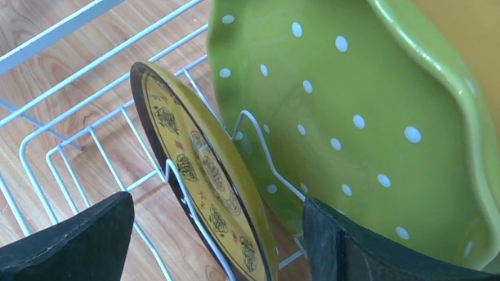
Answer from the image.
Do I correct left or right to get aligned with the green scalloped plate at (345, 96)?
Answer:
right
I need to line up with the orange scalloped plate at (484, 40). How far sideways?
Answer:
right: 10.8 cm
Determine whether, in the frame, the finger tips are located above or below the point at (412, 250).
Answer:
above
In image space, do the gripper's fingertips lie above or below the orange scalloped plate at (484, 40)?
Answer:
below
